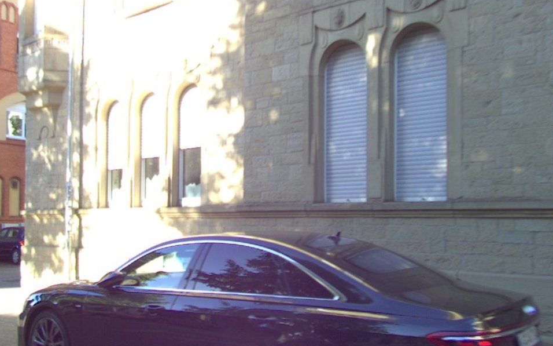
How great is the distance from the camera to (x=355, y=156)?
25.9 feet

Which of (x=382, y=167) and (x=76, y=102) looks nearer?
(x=382, y=167)

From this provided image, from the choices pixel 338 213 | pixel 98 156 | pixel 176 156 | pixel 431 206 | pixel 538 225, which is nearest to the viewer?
pixel 538 225

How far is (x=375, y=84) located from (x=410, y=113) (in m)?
0.57

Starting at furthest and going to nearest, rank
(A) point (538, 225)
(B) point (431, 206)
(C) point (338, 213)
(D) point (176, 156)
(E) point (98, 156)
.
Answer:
(E) point (98, 156)
(D) point (176, 156)
(C) point (338, 213)
(B) point (431, 206)
(A) point (538, 225)

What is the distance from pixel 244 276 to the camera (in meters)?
4.19

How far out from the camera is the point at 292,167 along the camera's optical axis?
8150mm

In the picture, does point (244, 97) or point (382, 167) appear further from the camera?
point (244, 97)

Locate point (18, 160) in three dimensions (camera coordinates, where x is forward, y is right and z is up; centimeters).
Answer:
(2827, -1324, 67)

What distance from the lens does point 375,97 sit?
7.59 metres

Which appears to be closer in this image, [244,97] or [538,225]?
[538,225]

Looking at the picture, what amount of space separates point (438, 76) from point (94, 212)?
6876 millimetres

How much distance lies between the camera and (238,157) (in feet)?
29.8

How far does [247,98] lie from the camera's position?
342 inches

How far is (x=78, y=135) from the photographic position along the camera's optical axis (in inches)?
452

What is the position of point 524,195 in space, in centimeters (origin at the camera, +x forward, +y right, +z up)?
(653, 260, -25)

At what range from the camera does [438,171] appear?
729 cm

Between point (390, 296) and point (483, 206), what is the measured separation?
10.7 ft

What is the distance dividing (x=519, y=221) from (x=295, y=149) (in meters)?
2.93

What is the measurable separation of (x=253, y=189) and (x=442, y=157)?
2647 millimetres

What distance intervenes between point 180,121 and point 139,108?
3.43 ft

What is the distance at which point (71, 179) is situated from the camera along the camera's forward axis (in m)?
11.2

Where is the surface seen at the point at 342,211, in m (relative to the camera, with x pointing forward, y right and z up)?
(7.58, 0.82, -0.49)
